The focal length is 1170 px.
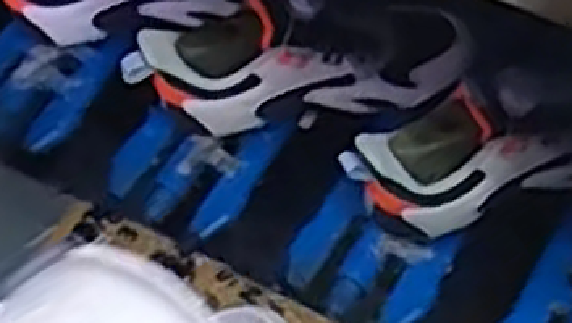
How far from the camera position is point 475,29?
2.554 feet

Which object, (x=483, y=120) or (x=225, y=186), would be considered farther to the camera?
(x=225, y=186)

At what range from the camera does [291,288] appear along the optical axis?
0.744 meters

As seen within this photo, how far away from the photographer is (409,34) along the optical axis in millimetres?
776

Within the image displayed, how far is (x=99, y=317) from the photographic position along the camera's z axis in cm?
33.6

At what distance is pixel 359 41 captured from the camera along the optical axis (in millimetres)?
745

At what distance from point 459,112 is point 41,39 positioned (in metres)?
0.317

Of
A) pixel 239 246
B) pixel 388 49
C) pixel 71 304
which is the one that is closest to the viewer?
pixel 71 304

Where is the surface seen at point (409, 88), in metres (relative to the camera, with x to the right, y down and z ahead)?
(0.080, -0.048, 0.767)

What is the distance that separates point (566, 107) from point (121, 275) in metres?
0.411

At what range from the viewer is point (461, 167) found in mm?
681

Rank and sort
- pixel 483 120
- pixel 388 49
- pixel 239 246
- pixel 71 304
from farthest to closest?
pixel 239 246
pixel 388 49
pixel 483 120
pixel 71 304

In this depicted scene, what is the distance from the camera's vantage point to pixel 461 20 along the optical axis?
784 mm

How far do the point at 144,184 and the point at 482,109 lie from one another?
23.3 cm

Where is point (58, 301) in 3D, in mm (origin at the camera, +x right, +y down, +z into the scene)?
(-64, 40, 330)

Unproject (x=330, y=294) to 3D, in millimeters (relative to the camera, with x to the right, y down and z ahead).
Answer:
(28, 83, 726)

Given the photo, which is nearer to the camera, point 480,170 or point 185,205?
point 480,170

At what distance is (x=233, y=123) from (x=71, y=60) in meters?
0.139

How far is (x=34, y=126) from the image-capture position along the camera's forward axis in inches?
31.73

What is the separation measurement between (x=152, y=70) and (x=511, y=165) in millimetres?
229

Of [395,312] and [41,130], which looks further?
[41,130]

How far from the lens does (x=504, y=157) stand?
0.682 metres

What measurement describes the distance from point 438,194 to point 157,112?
0.210 meters
